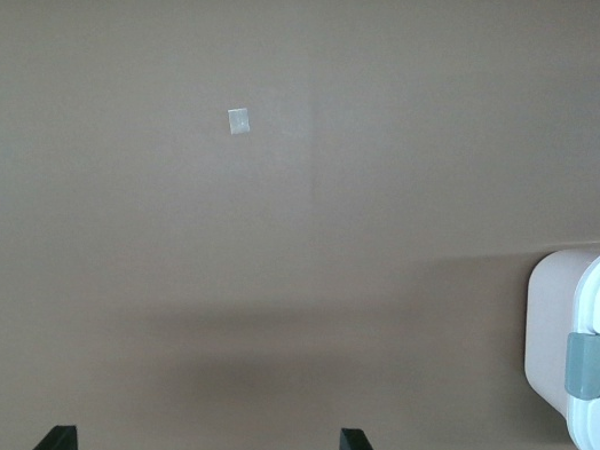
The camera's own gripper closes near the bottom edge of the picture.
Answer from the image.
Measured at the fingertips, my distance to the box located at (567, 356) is 17 in.
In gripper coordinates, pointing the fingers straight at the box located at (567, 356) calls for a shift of 13 in to the right and 2 in down.
